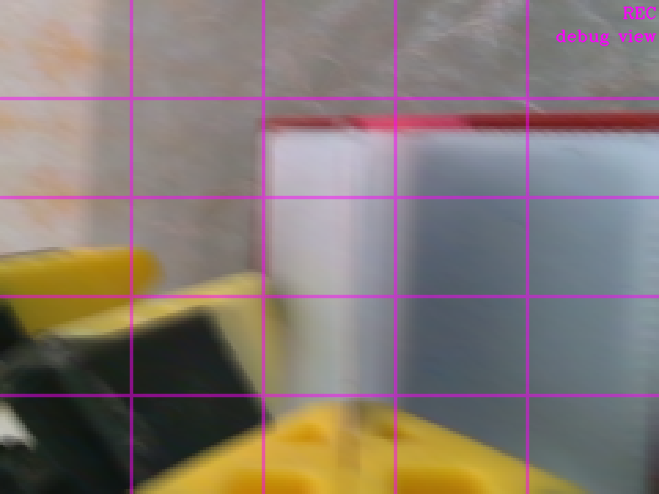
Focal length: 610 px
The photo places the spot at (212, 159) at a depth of 27 cm.
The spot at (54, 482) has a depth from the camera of 13 cm.
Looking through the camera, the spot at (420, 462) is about 7 cm away.
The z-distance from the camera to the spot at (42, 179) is 60 cm.
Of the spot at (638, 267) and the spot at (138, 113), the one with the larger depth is the spot at (138, 113).
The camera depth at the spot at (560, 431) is 10 cm.
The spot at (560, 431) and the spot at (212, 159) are 21 cm apart.
